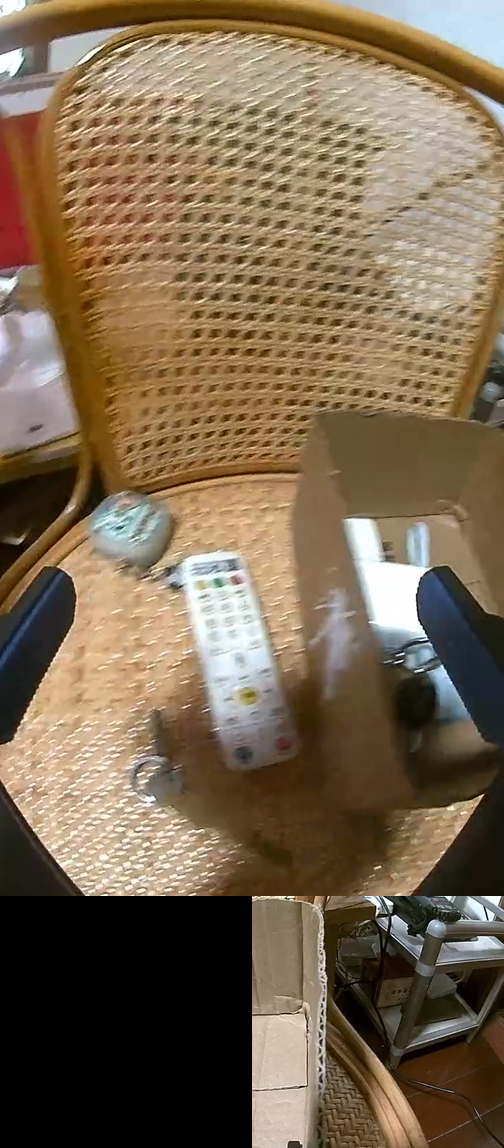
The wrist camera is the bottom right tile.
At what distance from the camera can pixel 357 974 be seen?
2.833ft

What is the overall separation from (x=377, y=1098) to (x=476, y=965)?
511 millimetres

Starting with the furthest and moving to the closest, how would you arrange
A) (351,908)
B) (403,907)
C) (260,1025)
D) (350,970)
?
(350,970) > (403,907) > (351,908) > (260,1025)

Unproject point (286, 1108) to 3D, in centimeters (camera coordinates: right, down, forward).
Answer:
(-6.0, 5.7, 18.1)

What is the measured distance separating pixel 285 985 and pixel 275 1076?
0.07m

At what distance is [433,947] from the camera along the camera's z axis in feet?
1.70

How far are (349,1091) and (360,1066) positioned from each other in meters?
0.02

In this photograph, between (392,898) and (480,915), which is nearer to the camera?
(392,898)

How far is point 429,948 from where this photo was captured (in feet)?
1.71

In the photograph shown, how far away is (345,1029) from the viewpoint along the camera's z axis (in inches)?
9.32

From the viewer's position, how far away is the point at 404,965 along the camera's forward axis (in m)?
0.76

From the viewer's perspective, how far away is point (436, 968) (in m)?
0.56

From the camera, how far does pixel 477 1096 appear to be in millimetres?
792

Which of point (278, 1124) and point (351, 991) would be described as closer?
point (278, 1124)

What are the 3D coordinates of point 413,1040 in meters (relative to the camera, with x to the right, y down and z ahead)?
(0.095, 0.047, 0.766)

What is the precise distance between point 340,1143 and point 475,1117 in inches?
26.22

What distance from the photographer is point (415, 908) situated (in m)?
0.57

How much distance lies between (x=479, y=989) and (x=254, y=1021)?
2.528 ft

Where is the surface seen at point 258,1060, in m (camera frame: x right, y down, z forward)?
(-0.088, 0.028, 0.201)

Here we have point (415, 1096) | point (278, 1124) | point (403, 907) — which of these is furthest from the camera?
point (415, 1096)

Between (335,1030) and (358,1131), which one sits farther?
(335,1030)

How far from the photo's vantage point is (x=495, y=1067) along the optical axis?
0.88 m

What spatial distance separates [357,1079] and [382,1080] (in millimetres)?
18
